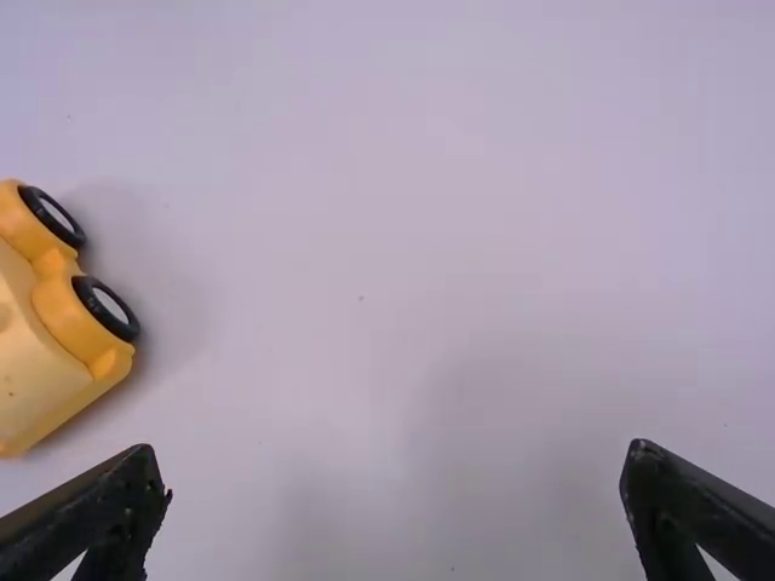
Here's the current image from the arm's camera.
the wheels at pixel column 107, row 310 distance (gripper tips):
0.114 m
